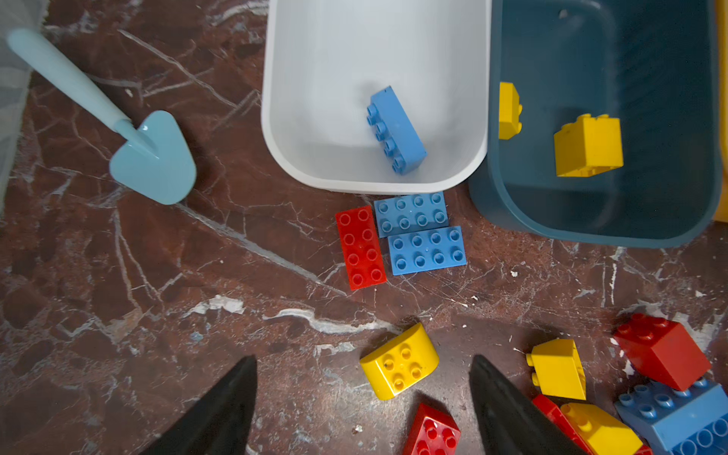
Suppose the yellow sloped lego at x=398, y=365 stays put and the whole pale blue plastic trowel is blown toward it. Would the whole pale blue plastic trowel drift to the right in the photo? Yes
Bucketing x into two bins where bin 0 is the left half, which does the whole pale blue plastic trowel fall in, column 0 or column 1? Column 0
